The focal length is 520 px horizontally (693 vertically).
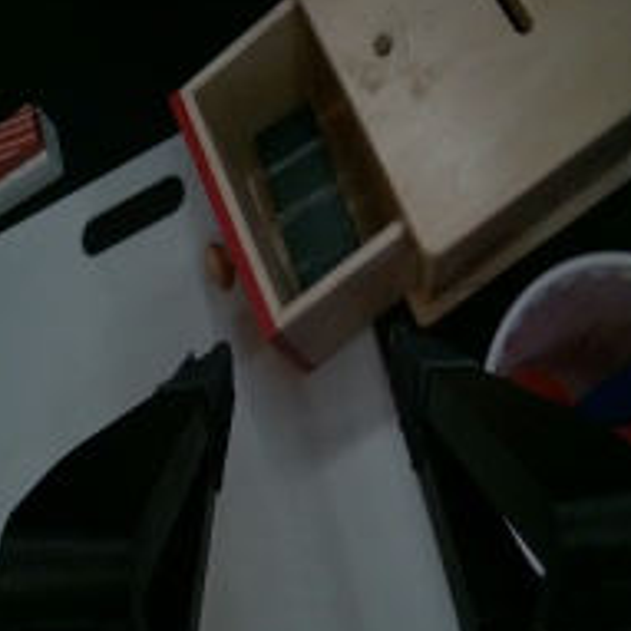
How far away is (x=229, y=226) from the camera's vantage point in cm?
24.8

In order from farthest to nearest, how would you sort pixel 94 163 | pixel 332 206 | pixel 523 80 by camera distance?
pixel 94 163
pixel 332 206
pixel 523 80

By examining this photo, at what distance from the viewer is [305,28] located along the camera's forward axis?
272 mm

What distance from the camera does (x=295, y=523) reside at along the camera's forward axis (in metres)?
0.302

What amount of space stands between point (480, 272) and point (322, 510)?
0.139 meters

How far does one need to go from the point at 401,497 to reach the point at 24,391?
25.8 centimetres

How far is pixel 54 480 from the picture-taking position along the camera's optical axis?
0.081 meters

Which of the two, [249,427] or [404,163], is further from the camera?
[249,427]

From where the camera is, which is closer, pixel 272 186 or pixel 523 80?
pixel 523 80

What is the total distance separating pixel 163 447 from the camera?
3.57 inches

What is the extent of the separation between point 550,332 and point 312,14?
157mm

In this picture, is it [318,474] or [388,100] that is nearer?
[388,100]

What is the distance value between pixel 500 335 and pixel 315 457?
13.8cm

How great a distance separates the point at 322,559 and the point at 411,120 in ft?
0.605

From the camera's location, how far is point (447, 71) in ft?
0.746

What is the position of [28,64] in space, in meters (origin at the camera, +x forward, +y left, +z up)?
(0.412, 0.239, 0.157)

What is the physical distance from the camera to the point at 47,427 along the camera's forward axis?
1.115ft

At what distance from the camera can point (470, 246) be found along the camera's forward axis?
23.7 centimetres

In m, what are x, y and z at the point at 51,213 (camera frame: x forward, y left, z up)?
(0.374, 0.198, 0.057)

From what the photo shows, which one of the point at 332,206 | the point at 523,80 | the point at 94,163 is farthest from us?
the point at 94,163

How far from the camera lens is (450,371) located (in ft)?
0.375

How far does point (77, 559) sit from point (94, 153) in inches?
14.10

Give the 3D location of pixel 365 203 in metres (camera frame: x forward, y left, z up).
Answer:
(0.322, -0.030, 0.052)
